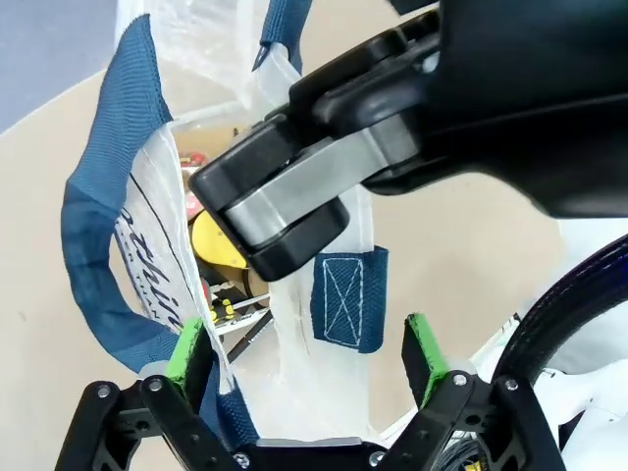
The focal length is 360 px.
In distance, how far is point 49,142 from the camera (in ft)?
0.98

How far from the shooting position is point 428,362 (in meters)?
0.11

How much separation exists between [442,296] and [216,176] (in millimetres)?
483

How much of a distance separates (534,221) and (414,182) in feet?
2.07

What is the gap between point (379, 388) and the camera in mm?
467

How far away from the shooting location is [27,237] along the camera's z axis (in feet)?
0.98

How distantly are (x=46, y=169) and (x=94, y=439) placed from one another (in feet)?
1.15

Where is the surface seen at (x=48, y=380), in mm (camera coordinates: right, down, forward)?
(-311, 165, 311)

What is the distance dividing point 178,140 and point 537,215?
23.68 inches

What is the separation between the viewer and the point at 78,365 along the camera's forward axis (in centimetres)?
32.6

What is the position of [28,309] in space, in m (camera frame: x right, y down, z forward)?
(-0.319, 0.078, 0.301)

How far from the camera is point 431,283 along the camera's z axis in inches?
18.94

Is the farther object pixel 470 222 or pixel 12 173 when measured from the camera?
pixel 470 222

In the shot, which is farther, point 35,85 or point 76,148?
point 35,85

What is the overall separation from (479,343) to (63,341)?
1.971 ft

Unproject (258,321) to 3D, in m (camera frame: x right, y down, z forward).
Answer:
(-0.062, 0.092, 0.392)

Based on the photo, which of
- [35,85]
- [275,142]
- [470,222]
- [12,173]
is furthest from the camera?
[35,85]

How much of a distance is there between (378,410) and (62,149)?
0.53 metres

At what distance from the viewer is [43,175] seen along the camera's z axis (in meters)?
0.30

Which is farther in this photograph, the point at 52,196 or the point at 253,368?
the point at 253,368

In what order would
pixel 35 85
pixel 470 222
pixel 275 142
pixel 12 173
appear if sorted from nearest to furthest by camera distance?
pixel 275 142 < pixel 12 173 < pixel 470 222 < pixel 35 85

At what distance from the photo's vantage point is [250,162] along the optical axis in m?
0.06

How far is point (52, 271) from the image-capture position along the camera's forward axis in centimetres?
31.1
